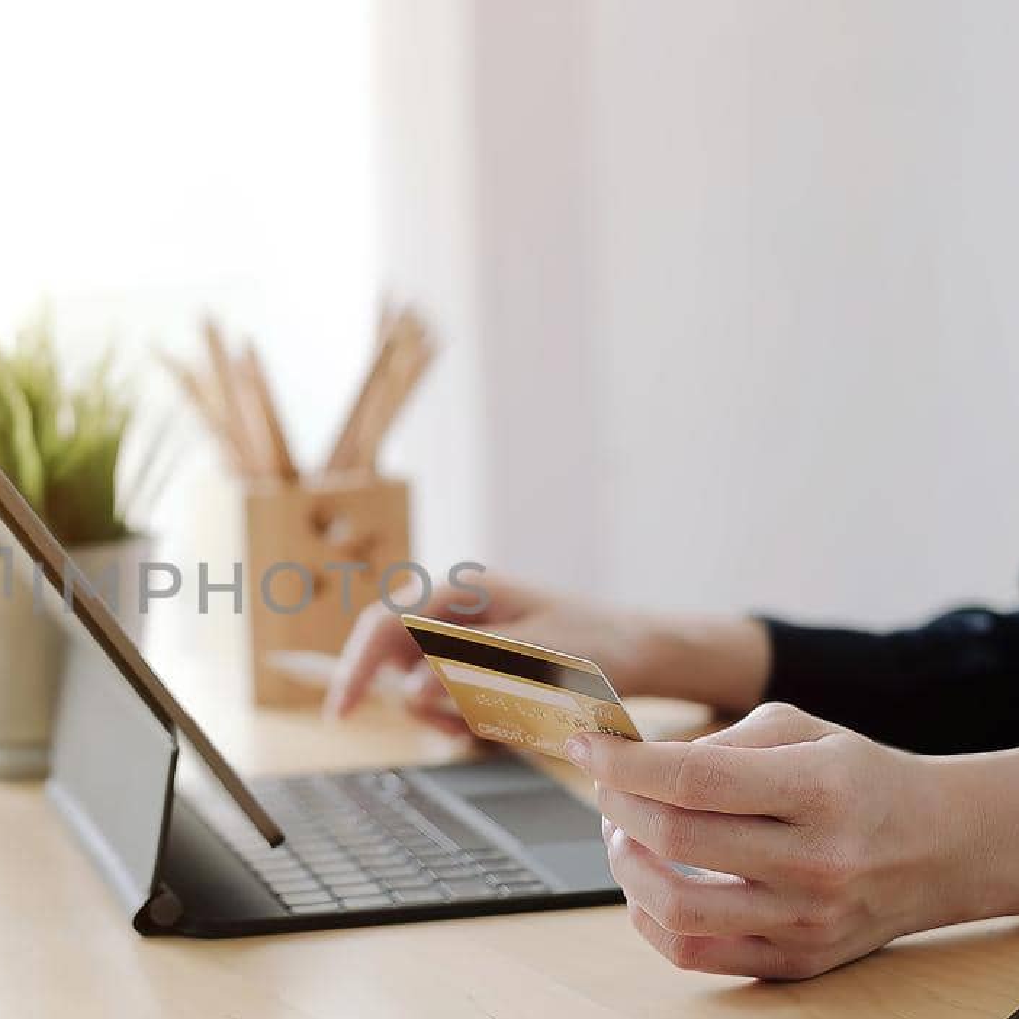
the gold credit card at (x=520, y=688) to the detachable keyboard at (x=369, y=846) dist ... 19.9 cm
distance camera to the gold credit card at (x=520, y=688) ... 81.2 cm
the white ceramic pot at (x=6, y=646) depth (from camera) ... 114.3 cm
